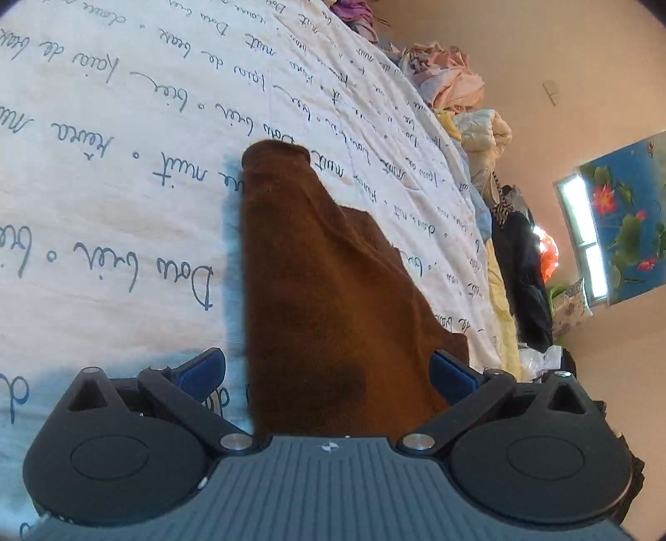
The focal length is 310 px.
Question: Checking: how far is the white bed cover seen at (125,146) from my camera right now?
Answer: Roughly 14 centimetres.

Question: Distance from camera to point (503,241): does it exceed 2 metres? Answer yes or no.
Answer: No.

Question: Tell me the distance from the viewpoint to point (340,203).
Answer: Roughly 28 centimetres.

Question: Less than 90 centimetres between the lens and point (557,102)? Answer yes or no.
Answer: No.

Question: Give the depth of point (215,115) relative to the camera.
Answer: Roughly 20 centimetres.

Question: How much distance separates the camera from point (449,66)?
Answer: Roughly 81 centimetres.

